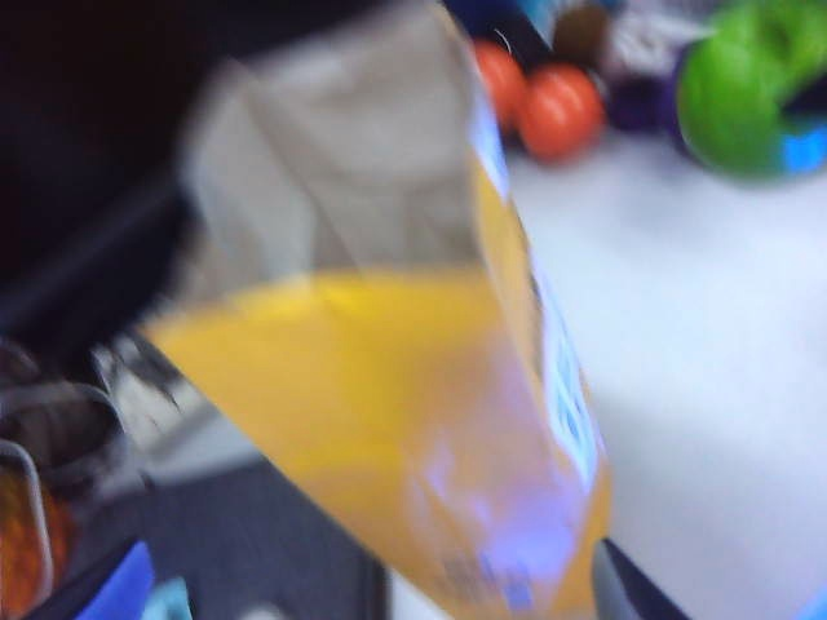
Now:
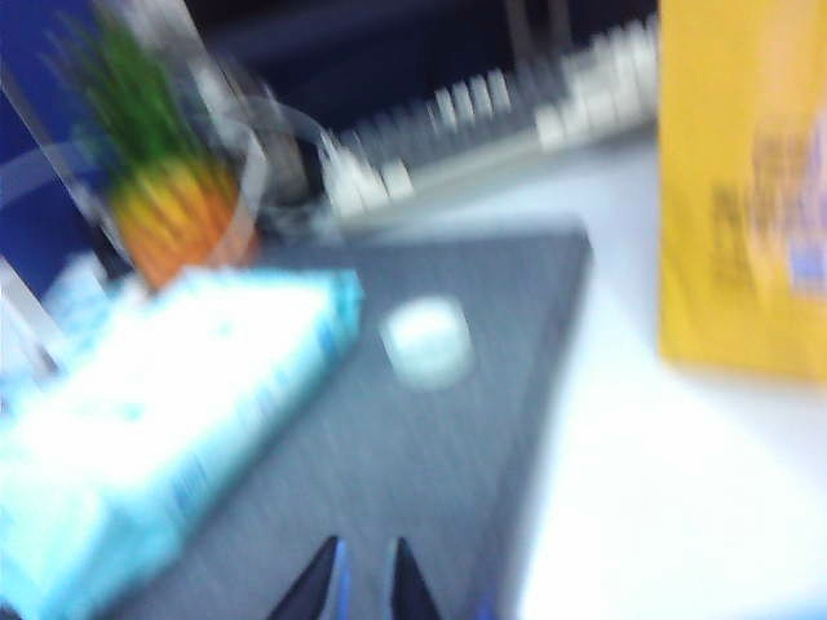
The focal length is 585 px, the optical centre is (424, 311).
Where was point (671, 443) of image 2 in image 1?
out of view
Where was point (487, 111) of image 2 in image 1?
hidden
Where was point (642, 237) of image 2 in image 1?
hidden
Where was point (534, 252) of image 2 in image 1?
hidden
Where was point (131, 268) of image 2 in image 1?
out of view
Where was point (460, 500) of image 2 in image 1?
out of view
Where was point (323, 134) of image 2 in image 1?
[96, 360]
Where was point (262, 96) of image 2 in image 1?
[15, 365]
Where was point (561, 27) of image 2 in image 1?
hidden
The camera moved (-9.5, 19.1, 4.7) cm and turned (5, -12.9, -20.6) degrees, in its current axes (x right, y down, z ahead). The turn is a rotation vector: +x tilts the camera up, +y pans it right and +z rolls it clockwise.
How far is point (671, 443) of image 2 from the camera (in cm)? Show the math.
In image 1: out of view, so can't triangulate
Depth by eye ≈ 25.1 cm
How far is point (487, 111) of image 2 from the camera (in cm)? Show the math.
In image 1: hidden, so can't triangulate
Depth by eye ≈ 55.2 cm
